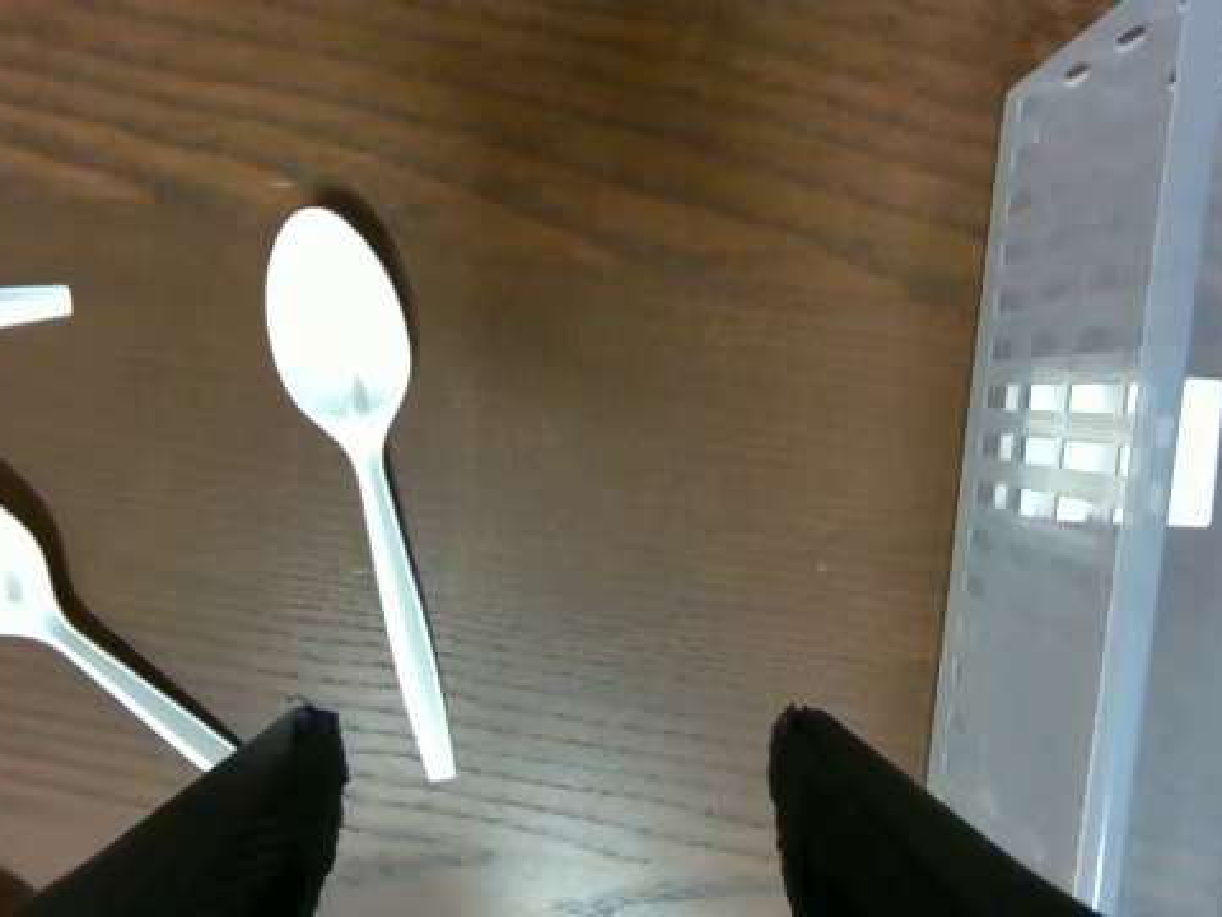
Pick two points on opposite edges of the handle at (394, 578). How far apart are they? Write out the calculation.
Real size ≈ 10.2 cm
Opposite edges: (362, 451), (444, 777)
Apparent size = √((444 − 362)² + (777 − 451)²) = 336 px
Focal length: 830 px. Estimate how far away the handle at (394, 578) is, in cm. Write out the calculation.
Distance from the camera = focal length × real size / apparent size = 830 × 10.2 / 336 = 25.2 cm
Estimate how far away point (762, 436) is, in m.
0.246
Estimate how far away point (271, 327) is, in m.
0.231
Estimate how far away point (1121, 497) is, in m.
0.167
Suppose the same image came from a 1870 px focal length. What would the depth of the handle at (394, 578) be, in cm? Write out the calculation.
Distance from the camera = focal length × real size / apparent size = 1870 × 10.2 / 336 = 56.8 cm
